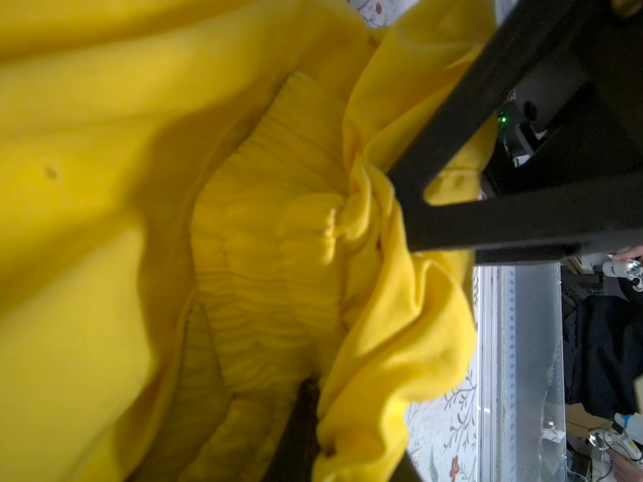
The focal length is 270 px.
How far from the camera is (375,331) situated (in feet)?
0.217

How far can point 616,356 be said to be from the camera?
0.772m

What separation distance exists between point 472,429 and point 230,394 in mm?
255

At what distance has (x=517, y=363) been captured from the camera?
1.133 ft

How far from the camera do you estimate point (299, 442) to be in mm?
67

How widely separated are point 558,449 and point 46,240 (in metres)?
0.828

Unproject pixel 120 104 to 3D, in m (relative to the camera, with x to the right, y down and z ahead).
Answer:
(-0.041, -0.026, 0.058)

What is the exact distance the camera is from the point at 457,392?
22.6 centimetres

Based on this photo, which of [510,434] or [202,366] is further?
[510,434]

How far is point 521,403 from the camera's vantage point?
0.352m

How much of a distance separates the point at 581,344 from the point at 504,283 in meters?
0.848

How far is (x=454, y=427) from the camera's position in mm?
219

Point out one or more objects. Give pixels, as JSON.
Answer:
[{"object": "gathered waistband", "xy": [277, 233]}]

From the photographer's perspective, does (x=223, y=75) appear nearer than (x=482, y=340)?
Yes

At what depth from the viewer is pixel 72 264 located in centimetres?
5.5

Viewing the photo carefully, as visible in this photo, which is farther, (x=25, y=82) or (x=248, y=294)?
(x=248, y=294)

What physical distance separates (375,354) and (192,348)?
0.182 feet

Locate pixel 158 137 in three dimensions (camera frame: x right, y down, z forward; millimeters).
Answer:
(-37, -22, 65)
